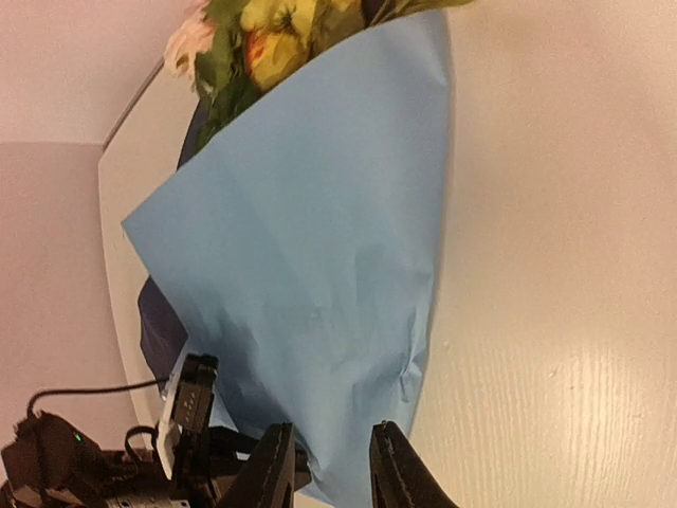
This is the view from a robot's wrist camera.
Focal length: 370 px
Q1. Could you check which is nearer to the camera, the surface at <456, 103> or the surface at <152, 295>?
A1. The surface at <456, 103>

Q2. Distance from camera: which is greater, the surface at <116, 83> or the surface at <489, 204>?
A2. The surface at <116, 83>

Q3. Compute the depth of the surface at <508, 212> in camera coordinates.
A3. 16.7 cm

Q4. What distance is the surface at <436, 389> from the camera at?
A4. 20.2 cm

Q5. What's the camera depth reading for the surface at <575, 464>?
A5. 14.5 cm

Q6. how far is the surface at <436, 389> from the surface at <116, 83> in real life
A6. 60.4 cm

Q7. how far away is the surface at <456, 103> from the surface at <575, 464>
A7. 20.9 cm

